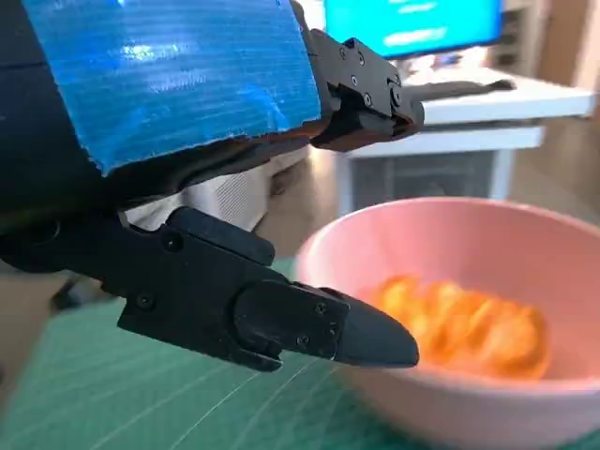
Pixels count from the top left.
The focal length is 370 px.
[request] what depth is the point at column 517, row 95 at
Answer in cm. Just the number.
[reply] 103
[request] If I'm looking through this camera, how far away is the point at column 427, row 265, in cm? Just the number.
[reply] 30
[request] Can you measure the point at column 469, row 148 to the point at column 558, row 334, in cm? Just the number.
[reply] 92
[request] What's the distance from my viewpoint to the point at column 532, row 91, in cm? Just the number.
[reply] 106
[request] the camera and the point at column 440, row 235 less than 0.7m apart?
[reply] yes
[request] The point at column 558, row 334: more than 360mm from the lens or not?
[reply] no
